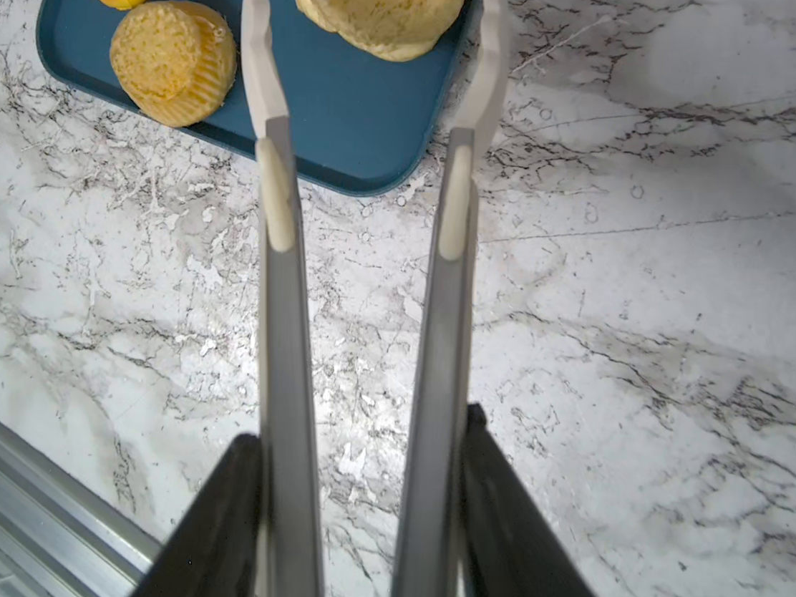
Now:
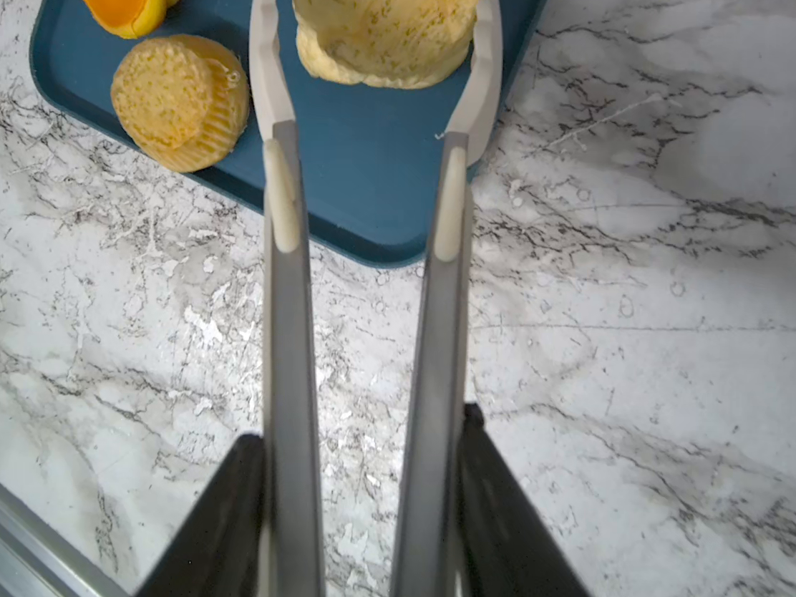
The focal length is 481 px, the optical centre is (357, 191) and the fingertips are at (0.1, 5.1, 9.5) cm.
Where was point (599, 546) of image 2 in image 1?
[581, 441]
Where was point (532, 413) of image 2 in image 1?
[511, 321]
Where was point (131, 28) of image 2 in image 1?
out of view
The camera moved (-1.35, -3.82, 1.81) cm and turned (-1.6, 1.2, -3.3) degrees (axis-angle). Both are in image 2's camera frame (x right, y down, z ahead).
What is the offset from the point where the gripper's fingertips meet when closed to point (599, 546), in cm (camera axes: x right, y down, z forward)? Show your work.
Match in image 1: (581, 441)
Lens distortion: small
Without the rotation = (581, 441) rotated by (1.6, -1.2, 3.3) degrees = (552, 434)
Parallax in y = 434 − 546 = -112 px
Pixels from centre = 434 − 191 = 243 px
Depth = (focal length × move down − pixels from centre × move ahead) ÷ parallax = (481 × (-3.82) − 243 × 1.81) ÷ (-112) = (-1837.42 − 439.83) ÷ (-112) = -2277.25 ÷ (-112) = 20.3 cm
Right of the camera ≈ 10.2 cm
Down from the camera ≈ 14.0 cm
Offset = (right, down, depth) − fingertips = (10.2, 14.0, 20.3) − (0.1, 5.1, 9.5) = (10.1, 8.9, 10.8) cm
If I closed now, would that point be between the fingertips? no
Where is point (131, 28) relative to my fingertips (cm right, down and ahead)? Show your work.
Match in image 1: out of view, so can't triangulate
Depth by eye ≈ 24.6 cm
Right of the camera ≈ -11.5 cm
Down from the camera ≈ -7.8 cm
Offset = (right, down, depth) − fingertips = (-11.5, -7.8, 24.6) − (0.1, 5.1, 9.5) = (-11.6, -12.9, 15.1) cm
If I closed now, would that point be between the fingertips? no
